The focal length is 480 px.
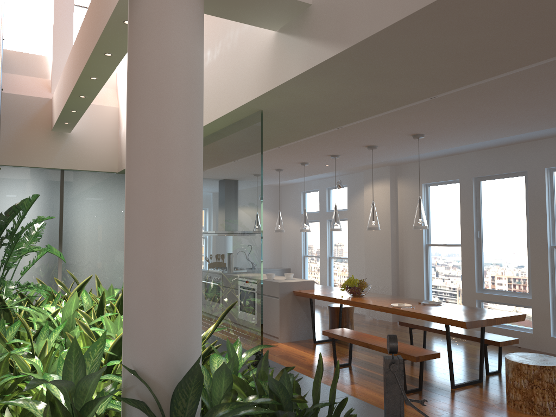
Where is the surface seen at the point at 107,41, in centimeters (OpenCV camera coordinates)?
(-109, -107, 308)

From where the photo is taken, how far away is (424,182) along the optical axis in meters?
7.89

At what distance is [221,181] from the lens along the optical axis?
3581mm

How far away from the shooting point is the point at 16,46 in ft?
22.2

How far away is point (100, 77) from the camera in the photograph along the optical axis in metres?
3.76

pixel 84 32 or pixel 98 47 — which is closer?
pixel 98 47

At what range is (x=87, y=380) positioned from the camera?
6.15 feet

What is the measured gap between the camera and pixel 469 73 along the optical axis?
239 cm

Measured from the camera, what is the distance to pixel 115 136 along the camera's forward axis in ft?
19.7

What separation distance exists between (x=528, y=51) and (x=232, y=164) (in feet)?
6.44

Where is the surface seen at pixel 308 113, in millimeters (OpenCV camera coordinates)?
(201, -625, 3159)

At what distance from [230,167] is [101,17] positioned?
125cm

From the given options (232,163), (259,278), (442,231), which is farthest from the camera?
(442,231)

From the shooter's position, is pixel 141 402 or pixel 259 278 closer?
pixel 141 402

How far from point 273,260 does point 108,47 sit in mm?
8833

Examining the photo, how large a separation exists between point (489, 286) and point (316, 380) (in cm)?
537

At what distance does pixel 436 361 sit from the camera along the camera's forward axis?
5.62 metres

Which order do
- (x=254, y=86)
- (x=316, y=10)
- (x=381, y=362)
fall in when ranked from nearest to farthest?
(x=316, y=10) → (x=254, y=86) → (x=381, y=362)

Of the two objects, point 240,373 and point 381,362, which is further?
point 381,362

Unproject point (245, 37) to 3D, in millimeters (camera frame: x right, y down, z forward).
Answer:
(-198, -1051, 2953)

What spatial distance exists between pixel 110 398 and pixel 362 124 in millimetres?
3312

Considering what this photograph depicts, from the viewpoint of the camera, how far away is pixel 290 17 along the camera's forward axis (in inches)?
97.0

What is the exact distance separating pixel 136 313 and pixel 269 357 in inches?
166
